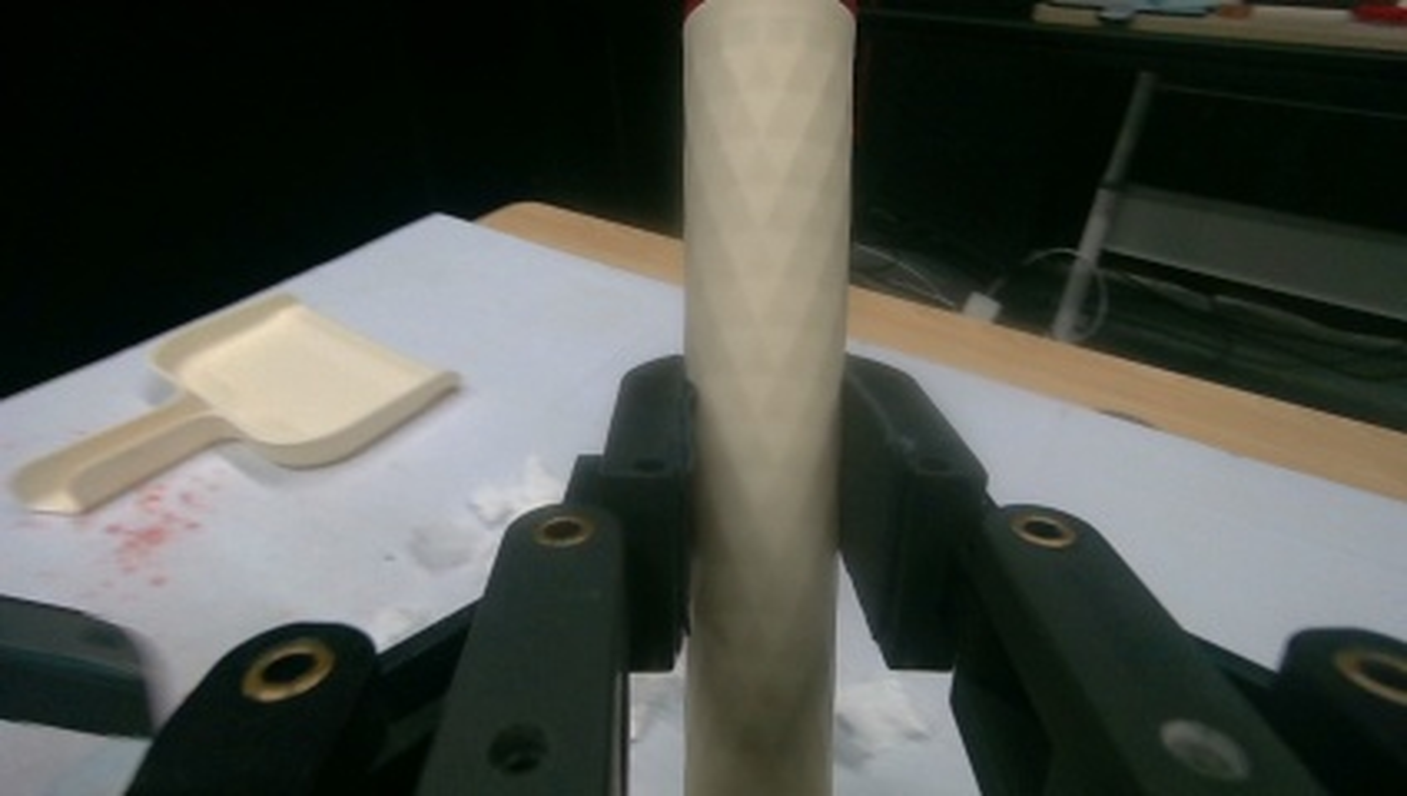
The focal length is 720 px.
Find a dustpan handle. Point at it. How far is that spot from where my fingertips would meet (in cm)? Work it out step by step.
Where the fingertips would meet: at (759, 439), depth: about 11.2 cm
Dustpan handle: at (81, 475), depth: about 33.6 cm
Forward = object depth - fingertip depth = 33.6 - 11.2 = 22.4 cm
Right of the fingertips: about -30.0 cm
Down from the fingertips: about 3.0 cm
Total distance = sqrt(forward^2 + right^2 + down^2) = sqrt(22.4^2 + (-30.0)^2 + 3.0^2) = 37.6 cm
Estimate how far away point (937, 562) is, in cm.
7.8
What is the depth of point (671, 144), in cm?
156.2
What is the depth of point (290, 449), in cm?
35.2
